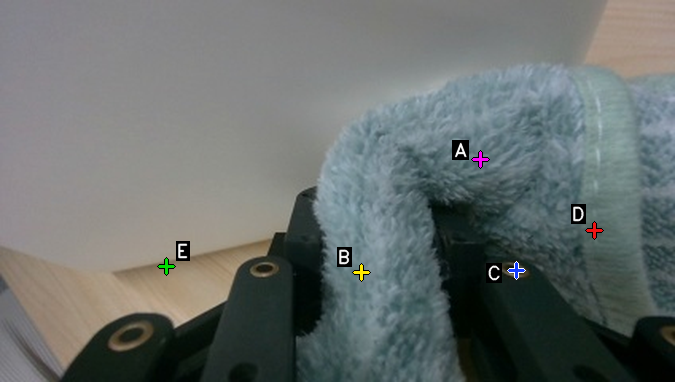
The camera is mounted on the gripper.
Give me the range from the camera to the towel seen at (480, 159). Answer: 3.1 in or so.
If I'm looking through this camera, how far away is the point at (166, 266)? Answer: Somewhere near 7.0 in.
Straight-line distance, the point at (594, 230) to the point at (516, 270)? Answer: roughly 0.9 in
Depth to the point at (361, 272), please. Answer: 2.7 in.
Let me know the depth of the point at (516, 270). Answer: I'd say 2.8 in.
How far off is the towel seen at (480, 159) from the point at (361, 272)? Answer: Roughly 1.5 in in a straight line.
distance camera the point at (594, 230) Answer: 3.0 in from the camera.
